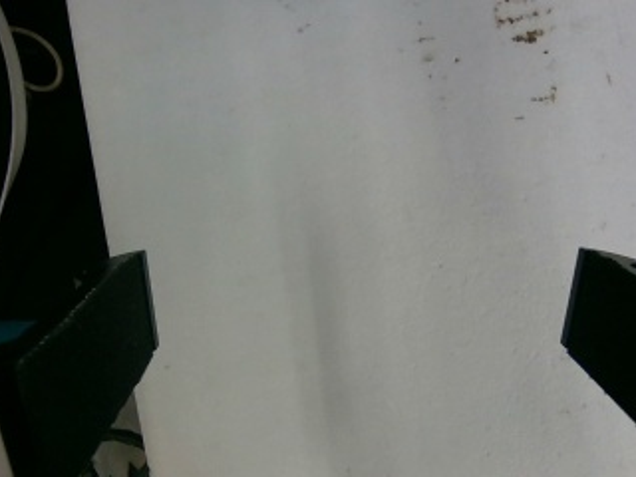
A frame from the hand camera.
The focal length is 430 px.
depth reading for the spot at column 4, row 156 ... 0.30 metres
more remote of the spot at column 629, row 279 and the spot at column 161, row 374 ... the spot at column 161, row 374
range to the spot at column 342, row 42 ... 0.23 metres
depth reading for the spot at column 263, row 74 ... 0.23 metres
